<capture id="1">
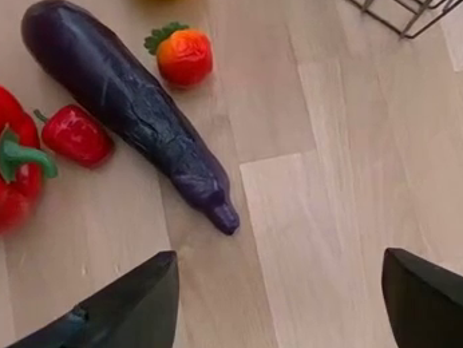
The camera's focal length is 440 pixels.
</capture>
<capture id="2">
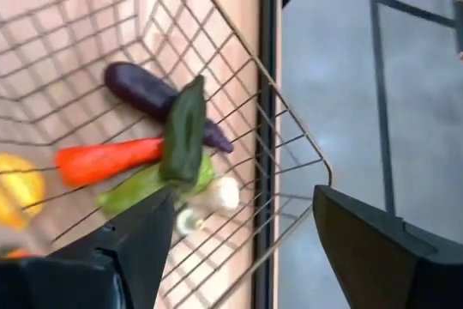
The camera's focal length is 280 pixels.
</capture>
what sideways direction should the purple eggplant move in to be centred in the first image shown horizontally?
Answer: Right.
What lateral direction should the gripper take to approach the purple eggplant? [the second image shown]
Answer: Left.
